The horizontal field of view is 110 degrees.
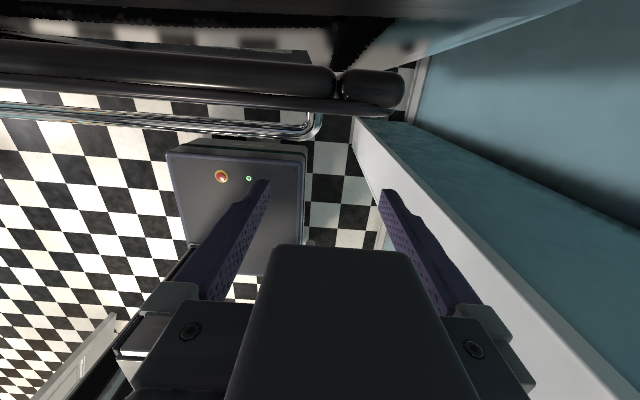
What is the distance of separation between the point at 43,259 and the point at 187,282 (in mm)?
2089

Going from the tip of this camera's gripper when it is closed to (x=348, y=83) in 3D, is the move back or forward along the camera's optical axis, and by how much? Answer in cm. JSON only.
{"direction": "back", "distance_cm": 2.8}

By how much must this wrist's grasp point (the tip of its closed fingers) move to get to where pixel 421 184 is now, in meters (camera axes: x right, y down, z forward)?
(0.138, -0.017, 0.147)

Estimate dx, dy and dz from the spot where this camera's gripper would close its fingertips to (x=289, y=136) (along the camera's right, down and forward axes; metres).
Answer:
(-0.029, -0.049, 0.020)

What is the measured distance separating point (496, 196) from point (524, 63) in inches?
11.76

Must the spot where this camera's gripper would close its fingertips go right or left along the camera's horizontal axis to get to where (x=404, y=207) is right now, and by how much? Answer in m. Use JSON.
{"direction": "right", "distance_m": 0.048}

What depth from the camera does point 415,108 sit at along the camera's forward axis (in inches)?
33.92

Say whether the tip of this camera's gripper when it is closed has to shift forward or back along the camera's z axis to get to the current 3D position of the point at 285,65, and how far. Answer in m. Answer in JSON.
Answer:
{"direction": "back", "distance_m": 0.029}

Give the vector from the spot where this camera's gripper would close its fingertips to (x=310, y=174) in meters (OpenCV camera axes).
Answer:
(-0.049, -0.117, 0.908)

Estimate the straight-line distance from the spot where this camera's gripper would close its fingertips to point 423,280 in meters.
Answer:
0.093

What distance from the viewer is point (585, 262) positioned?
7.66 inches

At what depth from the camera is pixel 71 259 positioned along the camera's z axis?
1.352 m

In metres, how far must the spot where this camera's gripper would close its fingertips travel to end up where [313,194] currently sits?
0.957

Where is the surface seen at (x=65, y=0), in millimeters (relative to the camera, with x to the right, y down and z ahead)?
(-110, -86, 98)

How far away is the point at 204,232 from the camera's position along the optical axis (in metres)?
0.924

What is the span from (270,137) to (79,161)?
4.626ft

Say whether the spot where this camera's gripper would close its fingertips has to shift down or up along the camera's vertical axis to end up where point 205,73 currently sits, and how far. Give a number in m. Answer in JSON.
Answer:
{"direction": "up", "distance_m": 0.073}

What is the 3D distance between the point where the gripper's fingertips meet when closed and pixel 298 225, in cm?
74.6

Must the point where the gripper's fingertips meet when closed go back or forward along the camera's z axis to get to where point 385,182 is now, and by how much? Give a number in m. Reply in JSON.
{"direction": "forward", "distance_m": 0.298}

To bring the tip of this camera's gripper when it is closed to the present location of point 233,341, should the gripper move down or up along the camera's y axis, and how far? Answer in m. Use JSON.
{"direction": "down", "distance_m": 0.037}
